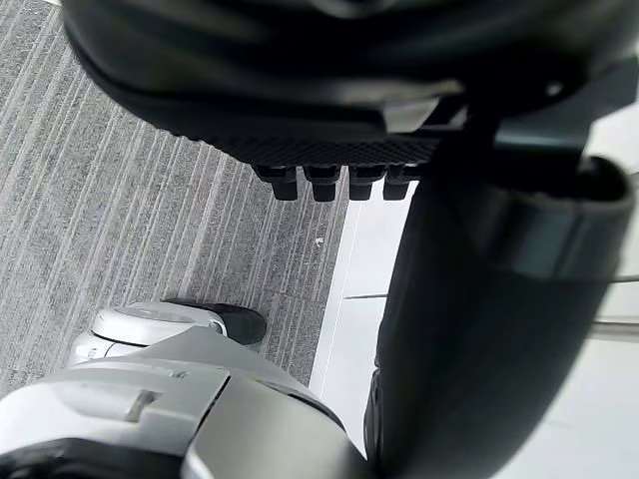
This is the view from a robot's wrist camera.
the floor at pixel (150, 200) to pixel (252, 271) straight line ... 23.2 centimeters.
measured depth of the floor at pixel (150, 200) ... 56.6 centimeters.
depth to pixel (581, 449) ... 14.6 centimeters.
